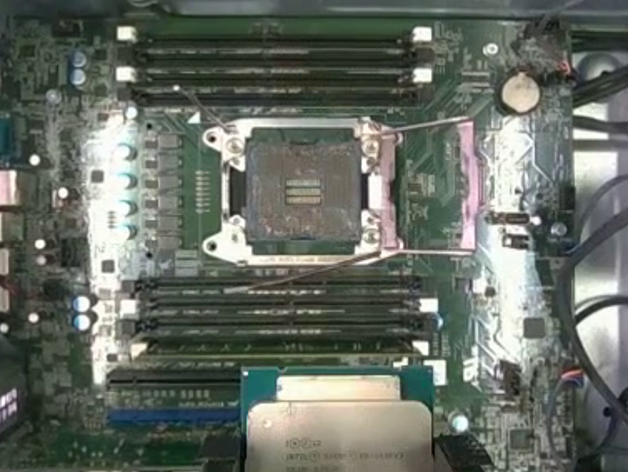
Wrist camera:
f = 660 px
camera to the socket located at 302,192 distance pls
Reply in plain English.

I'd estimate 34.1 cm.

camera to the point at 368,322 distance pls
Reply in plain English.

I'd estimate 34.4 cm.

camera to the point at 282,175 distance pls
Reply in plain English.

I'd estimate 34.0 cm.

